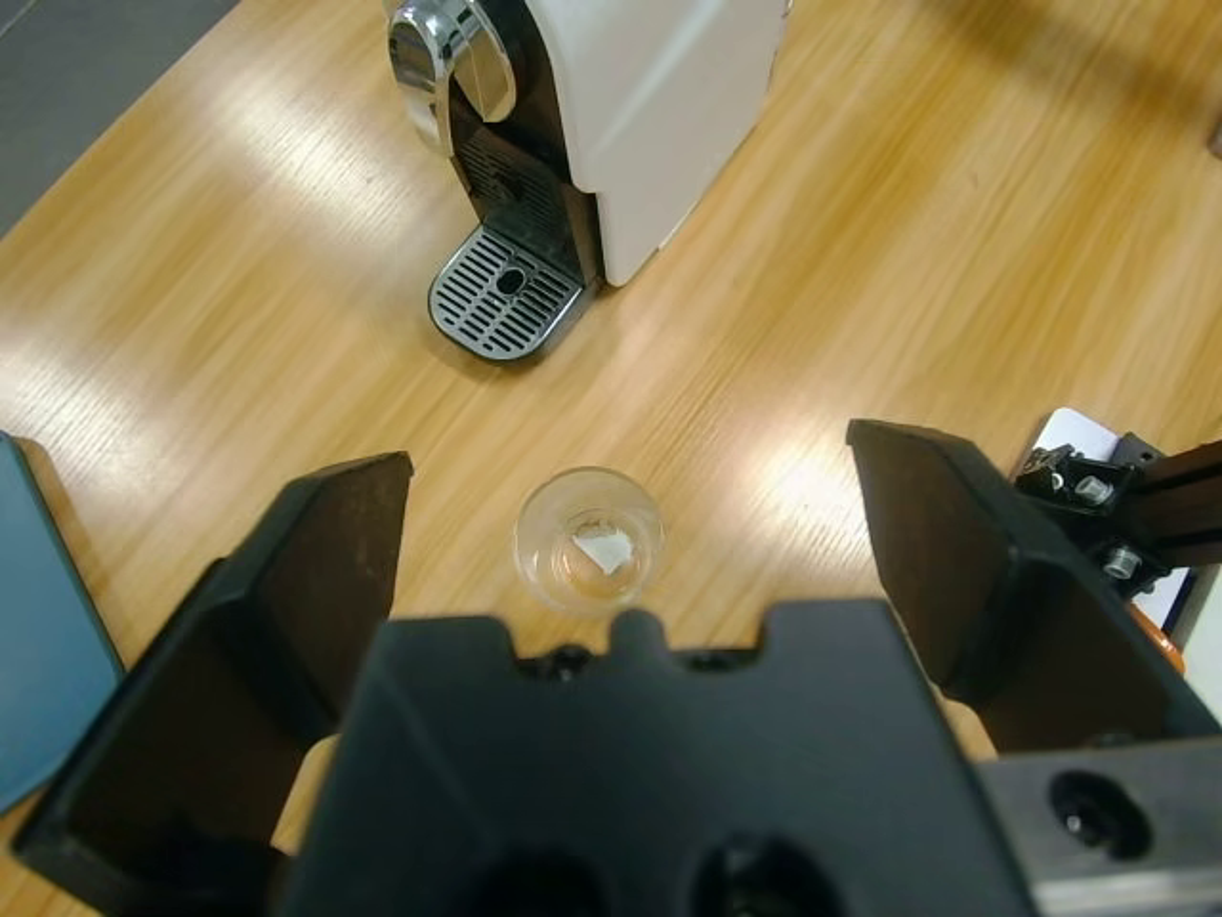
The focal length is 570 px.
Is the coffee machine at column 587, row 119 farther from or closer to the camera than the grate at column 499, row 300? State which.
closer
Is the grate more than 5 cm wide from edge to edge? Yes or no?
yes
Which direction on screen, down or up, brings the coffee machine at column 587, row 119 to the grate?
down
